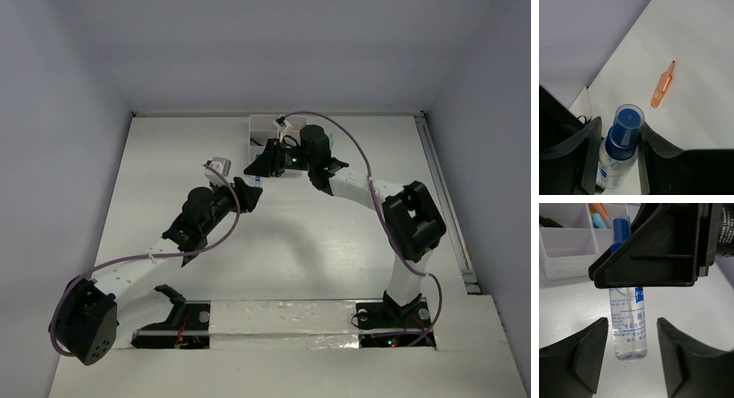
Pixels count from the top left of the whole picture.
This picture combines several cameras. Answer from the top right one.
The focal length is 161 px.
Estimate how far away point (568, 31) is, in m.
0.555
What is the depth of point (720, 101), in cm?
27.2
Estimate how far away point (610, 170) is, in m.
0.133
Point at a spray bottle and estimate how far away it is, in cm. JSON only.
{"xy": [623, 134], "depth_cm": 10.4}
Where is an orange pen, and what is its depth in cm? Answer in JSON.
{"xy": [661, 87], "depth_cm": 37.3}
